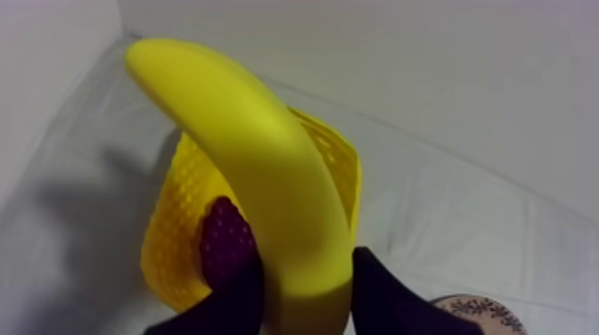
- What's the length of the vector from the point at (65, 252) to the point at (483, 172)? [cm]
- 69.9 cm
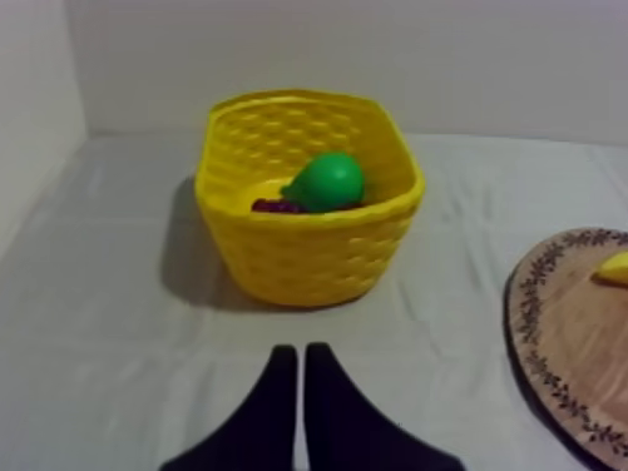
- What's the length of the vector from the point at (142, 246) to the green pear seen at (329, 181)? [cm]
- 21.4 cm
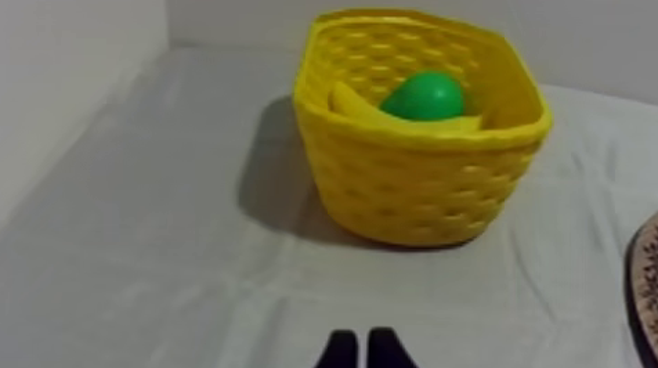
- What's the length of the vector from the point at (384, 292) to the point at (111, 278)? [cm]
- 21.4 cm
